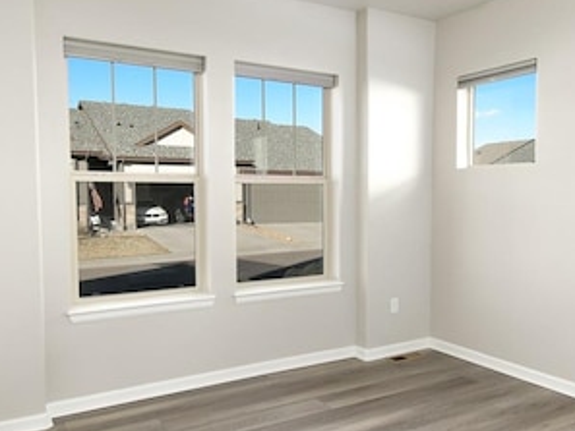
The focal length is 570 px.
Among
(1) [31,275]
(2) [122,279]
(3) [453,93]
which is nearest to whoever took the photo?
(1) [31,275]

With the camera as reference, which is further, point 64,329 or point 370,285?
point 370,285

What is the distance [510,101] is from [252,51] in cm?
193

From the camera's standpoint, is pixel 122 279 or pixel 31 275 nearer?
pixel 31 275

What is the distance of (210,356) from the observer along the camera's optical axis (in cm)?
393

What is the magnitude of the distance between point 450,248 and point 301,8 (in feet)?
7.19

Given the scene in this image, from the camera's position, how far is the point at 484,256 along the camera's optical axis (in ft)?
13.9

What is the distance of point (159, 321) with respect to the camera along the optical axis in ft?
12.3

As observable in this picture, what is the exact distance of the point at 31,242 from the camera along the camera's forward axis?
10.5ft

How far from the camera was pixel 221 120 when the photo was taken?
3954 millimetres

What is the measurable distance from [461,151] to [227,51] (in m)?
1.97

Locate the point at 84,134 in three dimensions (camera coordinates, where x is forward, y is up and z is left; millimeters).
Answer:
(3631, 501, 1250)

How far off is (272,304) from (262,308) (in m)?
0.08

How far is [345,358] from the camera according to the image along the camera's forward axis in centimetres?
446

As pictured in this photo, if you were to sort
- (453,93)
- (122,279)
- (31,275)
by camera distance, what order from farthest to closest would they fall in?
(453,93) → (122,279) → (31,275)

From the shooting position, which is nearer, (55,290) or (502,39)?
(55,290)

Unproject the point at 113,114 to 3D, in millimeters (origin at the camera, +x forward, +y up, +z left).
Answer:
(3705, 635, 1094)

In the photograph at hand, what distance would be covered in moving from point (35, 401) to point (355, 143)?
9.21 feet

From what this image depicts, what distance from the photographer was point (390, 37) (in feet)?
14.7

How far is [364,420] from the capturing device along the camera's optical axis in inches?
129

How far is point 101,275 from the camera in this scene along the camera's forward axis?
375 cm

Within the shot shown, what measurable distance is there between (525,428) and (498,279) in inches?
50.4

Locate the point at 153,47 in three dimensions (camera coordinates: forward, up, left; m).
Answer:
(3.71, 1.07, 0.84)
